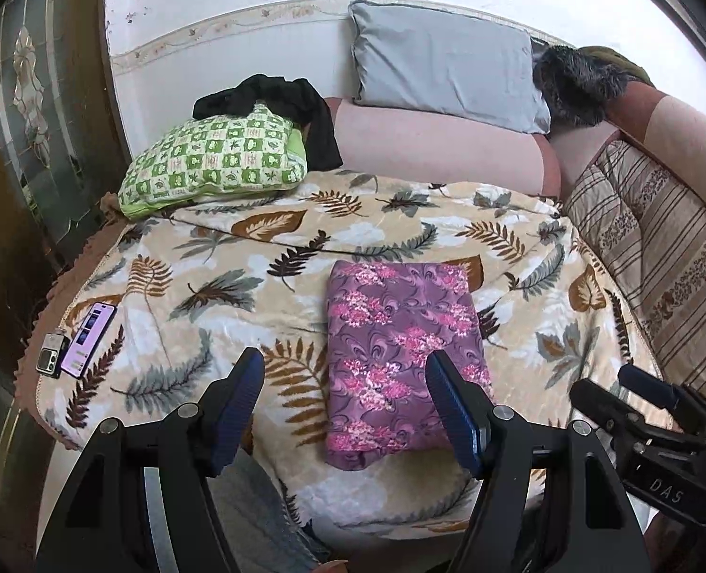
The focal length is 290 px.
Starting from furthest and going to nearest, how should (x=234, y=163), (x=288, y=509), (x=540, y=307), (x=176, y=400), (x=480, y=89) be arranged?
(x=480, y=89) → (x=234, y=163) → (x=540, y=307) → (x=176, y=400) → (x=288, y=509)

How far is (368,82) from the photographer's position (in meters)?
0.696

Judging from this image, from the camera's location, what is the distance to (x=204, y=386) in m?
0.334

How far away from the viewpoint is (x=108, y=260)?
0.509 meters

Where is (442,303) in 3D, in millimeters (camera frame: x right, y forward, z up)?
(132, 417, -25)

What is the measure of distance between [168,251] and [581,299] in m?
0.883

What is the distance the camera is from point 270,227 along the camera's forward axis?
1.986 ft

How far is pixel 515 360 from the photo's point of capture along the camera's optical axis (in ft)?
1.283

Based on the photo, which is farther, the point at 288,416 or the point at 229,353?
the point at 229,353

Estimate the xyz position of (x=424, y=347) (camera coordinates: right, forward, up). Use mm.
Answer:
(91, 357, -77)

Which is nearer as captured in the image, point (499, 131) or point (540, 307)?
point (540, 307)

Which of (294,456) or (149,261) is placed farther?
(149,261)

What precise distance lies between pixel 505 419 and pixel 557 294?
0.558 meters

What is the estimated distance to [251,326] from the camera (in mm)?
406

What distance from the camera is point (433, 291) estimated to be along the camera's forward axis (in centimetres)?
42.7

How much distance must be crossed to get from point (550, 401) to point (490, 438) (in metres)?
0.385

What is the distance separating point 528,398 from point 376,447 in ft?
0.782

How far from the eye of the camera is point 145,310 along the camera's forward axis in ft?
1.267

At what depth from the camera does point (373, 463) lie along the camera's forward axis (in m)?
0.296

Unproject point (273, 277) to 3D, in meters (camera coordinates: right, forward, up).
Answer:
(-0.139, 0.498, 0.015)

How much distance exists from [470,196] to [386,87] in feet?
1.302

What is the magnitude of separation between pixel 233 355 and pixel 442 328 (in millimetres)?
290

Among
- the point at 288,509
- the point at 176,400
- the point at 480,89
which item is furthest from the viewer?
the point at 480,89
